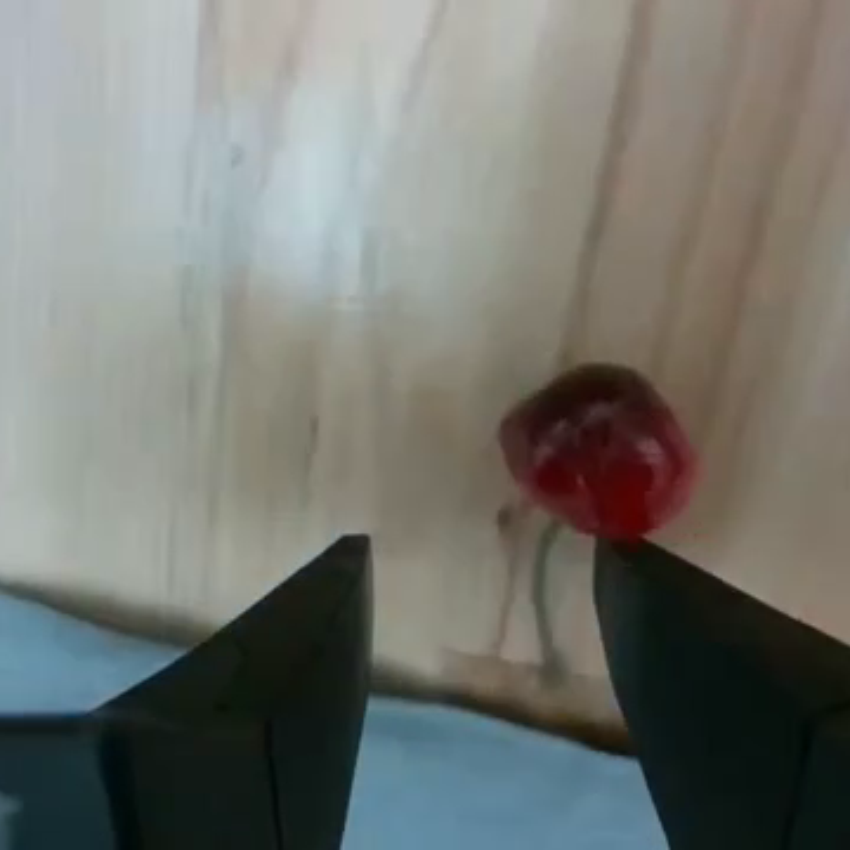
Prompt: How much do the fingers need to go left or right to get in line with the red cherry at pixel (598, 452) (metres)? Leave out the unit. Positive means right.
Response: 0.014

